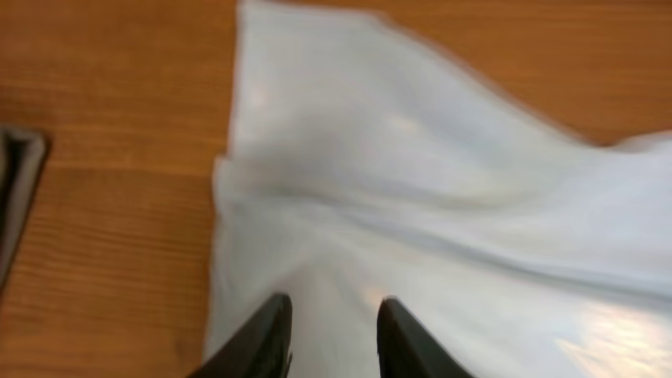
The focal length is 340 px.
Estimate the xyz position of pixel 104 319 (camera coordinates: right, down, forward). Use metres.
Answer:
(-0.123, 0.068, 0.177)

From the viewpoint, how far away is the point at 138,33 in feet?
0.655

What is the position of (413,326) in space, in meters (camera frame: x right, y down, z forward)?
(0.016, 0.030, 0.074)

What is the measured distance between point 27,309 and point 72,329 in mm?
26

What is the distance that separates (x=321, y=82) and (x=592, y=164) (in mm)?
170

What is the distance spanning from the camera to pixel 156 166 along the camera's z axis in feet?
0.622

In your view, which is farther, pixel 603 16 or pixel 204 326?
pixel 603 16

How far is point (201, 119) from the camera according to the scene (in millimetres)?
195

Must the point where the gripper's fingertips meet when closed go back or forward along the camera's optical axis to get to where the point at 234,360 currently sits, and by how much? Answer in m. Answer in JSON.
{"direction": "back", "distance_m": 0.037}

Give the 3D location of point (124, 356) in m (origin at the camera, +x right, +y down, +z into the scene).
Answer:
(-0.111, 0.086, 0.175)

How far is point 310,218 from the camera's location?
0.190 metres

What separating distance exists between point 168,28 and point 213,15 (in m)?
0.028

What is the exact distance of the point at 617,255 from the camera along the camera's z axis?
19.7 centimetres

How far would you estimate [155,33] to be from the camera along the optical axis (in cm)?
20.0

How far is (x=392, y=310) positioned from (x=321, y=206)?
113 millimetres

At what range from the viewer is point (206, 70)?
0.652 ft

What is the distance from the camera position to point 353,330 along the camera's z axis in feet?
0.601

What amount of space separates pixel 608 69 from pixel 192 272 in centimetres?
27.8

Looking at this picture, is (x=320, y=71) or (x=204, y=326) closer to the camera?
(x=204, y=326)

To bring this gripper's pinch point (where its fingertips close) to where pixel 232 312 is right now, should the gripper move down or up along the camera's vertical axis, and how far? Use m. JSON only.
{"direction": "down", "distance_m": 0.031}

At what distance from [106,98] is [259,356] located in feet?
0.639

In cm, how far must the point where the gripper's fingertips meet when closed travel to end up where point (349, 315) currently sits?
9.6

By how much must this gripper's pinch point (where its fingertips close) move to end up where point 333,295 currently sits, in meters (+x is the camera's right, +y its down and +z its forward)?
(-0.001, 0.024, 0.090)

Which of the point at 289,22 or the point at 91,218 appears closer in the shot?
the point at 91,218

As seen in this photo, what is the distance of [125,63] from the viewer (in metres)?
0.197
